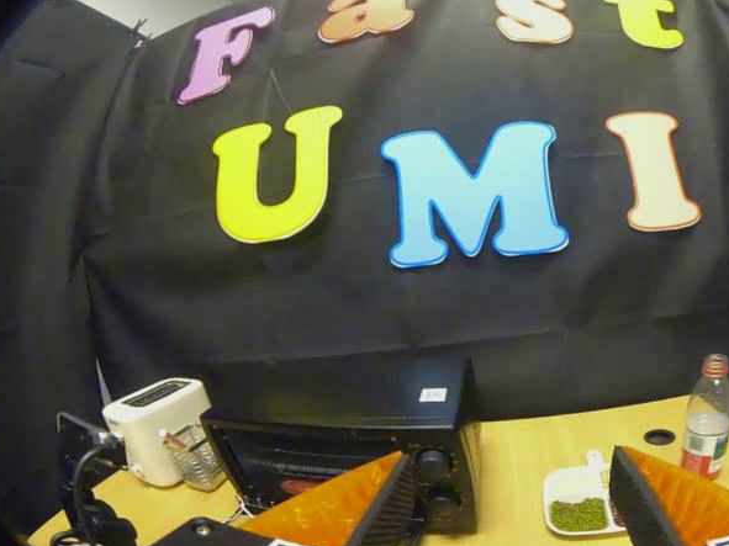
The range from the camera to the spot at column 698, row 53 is 20.7in.
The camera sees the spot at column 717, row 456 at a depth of 10.5in.
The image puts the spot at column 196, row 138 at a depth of 35.3in.
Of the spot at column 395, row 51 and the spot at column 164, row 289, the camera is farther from the spot at column 164, row 289.
